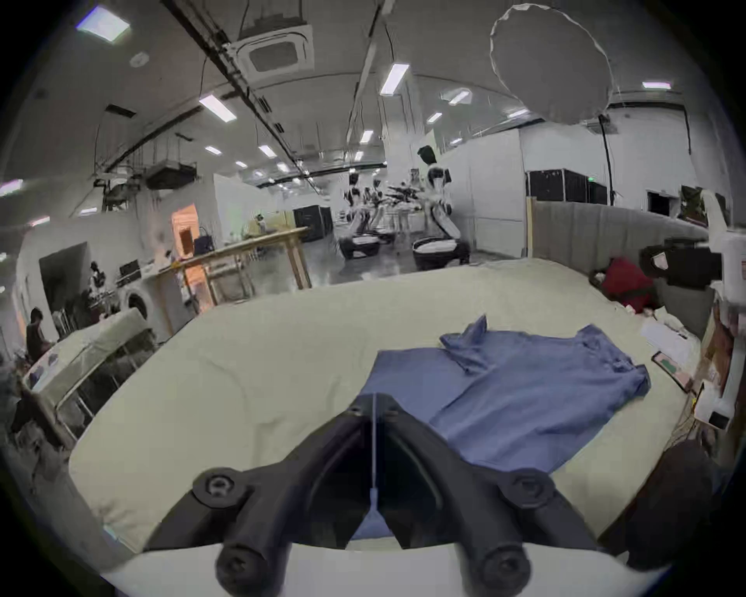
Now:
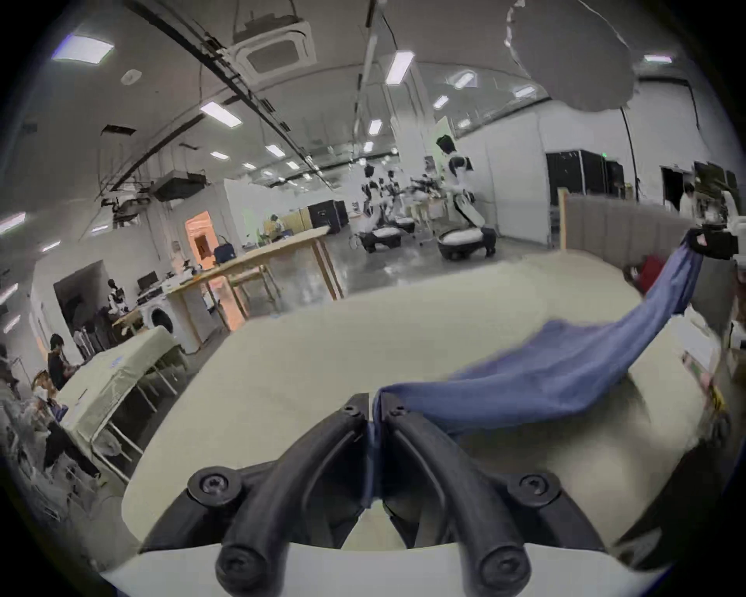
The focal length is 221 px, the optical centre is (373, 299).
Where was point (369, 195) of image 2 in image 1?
[351, 201]
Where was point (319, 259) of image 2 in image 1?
[291, 257]
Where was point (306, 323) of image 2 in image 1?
[264, 309]
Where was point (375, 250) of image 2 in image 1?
[353, 257]
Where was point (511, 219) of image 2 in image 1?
[488, 235]
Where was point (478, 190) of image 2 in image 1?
[458, 204]
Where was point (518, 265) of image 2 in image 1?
[483, 268]
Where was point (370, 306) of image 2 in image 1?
[327, 297]
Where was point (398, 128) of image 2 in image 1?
[389, 138]
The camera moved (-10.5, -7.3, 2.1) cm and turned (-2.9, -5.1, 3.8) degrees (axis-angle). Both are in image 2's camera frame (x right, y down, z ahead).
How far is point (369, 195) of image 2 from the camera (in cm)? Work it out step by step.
Same point in image 1: (351, 201)
Lens distortion: small
Without the rotation = (351, 201) rotated by (2.9, 5.1, -3.8) degrees = (364, 189)
Shift in y = 189 - 195 = -6 px, too small to triangulate
Depth ≈ 342.4 cm
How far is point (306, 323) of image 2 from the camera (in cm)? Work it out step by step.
Same point in image 1: (264, 309)
Lens distortion: too large to triangulate
Depth ≈ 91.5 cm
